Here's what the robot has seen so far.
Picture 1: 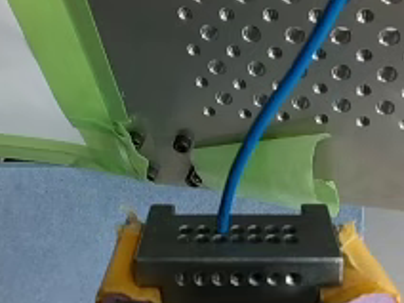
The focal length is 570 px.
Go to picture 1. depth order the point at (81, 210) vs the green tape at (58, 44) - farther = point at (81, 210)
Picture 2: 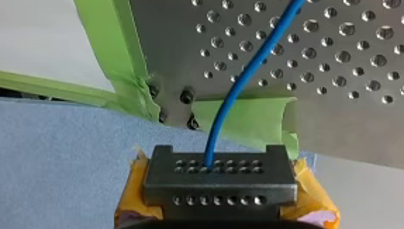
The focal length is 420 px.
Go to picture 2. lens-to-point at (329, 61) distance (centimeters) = 26.4
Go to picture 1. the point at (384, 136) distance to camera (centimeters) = 28.6
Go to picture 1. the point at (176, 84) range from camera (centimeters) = 30.2
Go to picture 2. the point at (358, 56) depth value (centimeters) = 25.5
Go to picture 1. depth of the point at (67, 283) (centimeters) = 47.3
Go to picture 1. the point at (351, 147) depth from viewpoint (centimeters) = 29.9
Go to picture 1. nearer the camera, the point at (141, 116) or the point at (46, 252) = point at (141, 116)
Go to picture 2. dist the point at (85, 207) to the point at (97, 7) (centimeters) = 27.2
